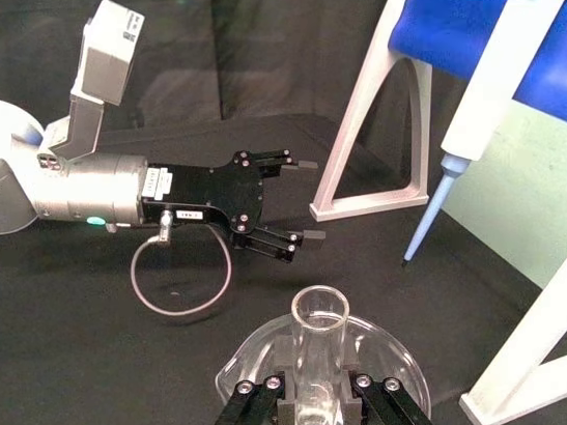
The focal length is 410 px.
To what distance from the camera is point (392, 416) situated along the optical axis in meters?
0.126

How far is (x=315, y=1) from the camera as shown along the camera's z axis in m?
0.708

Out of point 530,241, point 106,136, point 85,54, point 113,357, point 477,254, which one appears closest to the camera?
point 85,54

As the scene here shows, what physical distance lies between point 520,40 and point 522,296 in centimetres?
27.2

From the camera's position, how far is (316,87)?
0.800m

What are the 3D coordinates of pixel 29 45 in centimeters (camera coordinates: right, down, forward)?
(-37.3, -24.6, 59.7)

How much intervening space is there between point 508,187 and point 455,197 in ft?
0.503

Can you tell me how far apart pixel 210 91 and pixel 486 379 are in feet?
2.039

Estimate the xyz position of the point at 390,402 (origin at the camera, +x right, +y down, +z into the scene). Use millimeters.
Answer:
(36, 64, 135)

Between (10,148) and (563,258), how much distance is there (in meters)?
0.808

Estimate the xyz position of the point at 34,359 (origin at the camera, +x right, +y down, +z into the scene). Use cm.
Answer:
(-20.1, 11.8, 32.5)

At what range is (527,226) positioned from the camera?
30.05 inches

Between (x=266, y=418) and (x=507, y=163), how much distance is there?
0.799 metres

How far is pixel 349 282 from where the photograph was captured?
1.382ft

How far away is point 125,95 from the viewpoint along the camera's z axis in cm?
68.4

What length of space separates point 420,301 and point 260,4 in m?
0.546

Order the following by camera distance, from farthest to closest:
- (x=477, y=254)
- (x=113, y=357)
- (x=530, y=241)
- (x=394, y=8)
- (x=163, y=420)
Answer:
(x=530, y=241)
(x=477, y=254)
(x=394, y=8)
(x=113, y=357)
(x=163, y=420)

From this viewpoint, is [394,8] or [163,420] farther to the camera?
[394,8]

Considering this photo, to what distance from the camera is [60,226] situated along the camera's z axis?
469 millimetres

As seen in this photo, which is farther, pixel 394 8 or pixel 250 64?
pixel 250 64

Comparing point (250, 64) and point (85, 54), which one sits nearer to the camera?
point (85, 54)

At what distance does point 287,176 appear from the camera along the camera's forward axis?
0.594m

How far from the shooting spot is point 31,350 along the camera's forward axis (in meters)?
0.331
